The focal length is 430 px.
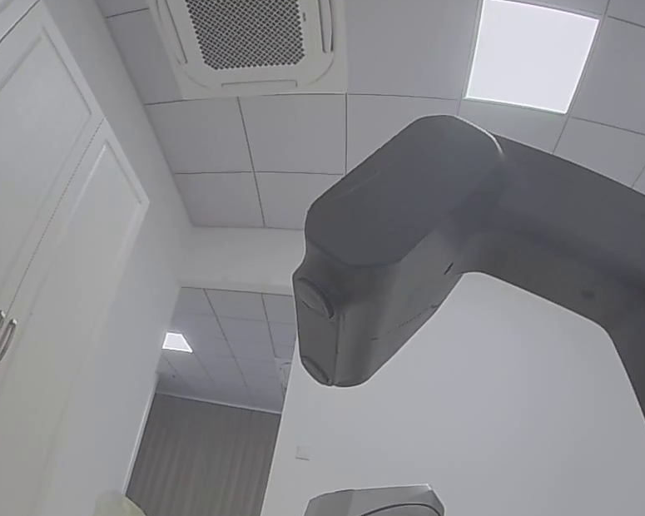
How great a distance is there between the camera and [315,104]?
8.142 ft

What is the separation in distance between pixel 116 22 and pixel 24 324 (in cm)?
191.6

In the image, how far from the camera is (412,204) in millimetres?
154

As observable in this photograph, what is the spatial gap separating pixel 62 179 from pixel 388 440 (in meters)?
2.26

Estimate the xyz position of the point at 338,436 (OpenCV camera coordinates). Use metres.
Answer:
(0.134, 1.054, 2.514)

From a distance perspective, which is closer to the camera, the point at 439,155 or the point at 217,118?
the point at 439,155

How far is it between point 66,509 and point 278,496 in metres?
1.23

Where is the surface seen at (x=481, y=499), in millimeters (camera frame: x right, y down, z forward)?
(1009, 1317, 2309)

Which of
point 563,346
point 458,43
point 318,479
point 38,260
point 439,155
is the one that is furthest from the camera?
point 563,346

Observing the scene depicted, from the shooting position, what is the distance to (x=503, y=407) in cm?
262.1

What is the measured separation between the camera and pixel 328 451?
8.075 ft

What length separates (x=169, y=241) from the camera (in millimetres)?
3001

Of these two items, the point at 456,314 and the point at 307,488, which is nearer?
the point at 307,488

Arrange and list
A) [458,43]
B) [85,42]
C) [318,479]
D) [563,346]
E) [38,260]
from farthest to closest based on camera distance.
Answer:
1. [563,346]
2. [318,479]
3. [458,43]
4. [85,42]
5. [38,260]

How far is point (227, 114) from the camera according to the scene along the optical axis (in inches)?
101.28

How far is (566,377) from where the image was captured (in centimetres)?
273.4

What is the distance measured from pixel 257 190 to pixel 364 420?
66.47 inches

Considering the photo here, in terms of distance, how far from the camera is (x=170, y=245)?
303.3 cm

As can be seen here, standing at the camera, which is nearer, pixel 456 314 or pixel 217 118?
pixel 217 118

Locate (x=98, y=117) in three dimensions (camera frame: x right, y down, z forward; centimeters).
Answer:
(-61.2, -43.8, 114.7)

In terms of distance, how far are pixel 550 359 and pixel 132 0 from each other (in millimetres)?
3176

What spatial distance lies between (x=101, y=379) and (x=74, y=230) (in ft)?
4.59

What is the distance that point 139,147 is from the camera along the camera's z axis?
2515mm
